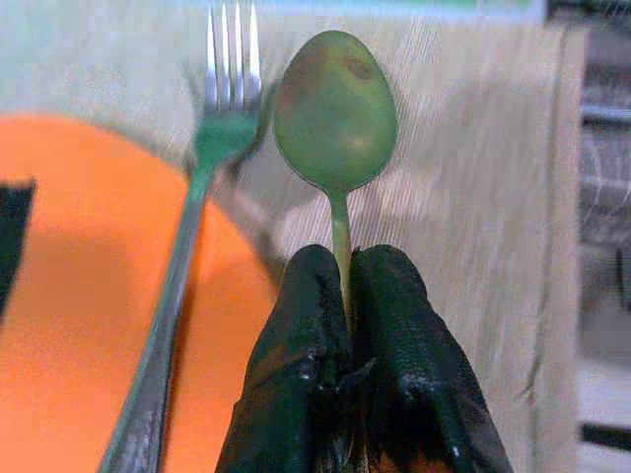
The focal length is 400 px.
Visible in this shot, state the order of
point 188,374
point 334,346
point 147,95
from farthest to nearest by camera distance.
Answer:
point 147,95, point 188,374, point 334,346

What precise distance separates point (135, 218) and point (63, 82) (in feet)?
0.339

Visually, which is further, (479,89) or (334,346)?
(479,89)

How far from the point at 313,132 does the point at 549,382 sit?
0.107 m

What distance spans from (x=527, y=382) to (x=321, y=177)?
0.089 metres

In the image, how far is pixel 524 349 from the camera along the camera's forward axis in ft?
0.401

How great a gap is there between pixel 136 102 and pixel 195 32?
4.9cm

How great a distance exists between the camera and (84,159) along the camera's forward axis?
0.163 m

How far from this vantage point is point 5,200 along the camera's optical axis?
0.520 ft

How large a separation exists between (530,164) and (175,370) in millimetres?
145

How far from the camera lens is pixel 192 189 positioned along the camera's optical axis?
15.1 centimetres

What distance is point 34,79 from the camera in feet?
0.657

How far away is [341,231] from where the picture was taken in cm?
11.7

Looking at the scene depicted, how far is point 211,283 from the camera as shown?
0.440 feet

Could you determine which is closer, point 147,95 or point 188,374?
point 188,374

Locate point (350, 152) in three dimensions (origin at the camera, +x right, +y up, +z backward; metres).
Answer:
(0.012, 0.027, -0.137)

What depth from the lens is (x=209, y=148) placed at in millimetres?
160

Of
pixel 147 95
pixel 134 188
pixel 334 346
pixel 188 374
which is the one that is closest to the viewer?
pixel 334 346

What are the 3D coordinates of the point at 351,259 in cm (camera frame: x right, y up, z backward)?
(0.9, -0.7, -9.8)

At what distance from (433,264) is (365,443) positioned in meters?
0.080

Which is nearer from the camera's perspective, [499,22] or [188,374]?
[188,374]

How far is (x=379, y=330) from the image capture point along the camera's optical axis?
2.70 inches

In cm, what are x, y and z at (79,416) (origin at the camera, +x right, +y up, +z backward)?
(-7.3, -5.7, -12.3)
